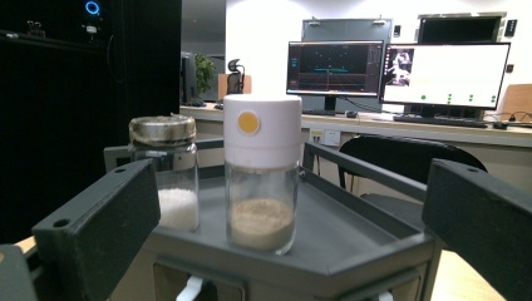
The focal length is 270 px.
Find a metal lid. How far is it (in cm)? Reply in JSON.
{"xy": [163, 129], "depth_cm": 23.5}
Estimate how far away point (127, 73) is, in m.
1.473
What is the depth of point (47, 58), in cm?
123.2
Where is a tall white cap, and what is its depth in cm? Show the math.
Location: (264, 134)
Opposite edges: (223, 131), (300, 131)
Size in pixels = 300 − 223 = 77 px
Physical size ≈ 5.8 cm
Distance from the camera = focal length × physical size ÷ size in pixels = 270 × 5.8 ÷ 77 = 20.3 cm
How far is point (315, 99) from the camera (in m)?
2.021
